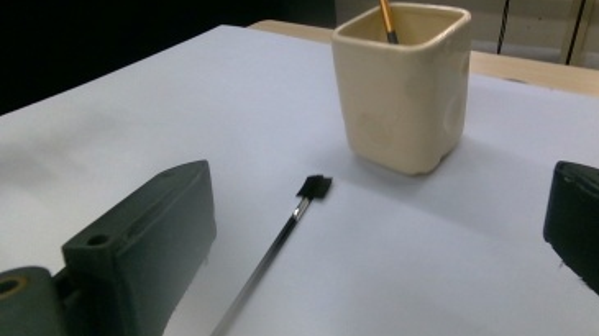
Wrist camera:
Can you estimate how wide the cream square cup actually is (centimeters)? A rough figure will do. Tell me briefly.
Something like 10 cm.

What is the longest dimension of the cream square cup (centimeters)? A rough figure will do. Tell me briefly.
About 14 cm.

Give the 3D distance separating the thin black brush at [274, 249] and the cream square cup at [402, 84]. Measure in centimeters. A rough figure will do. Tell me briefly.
That's roughly 14 cm.

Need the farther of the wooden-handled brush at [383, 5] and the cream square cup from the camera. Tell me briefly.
That's the wooden-handled brush.

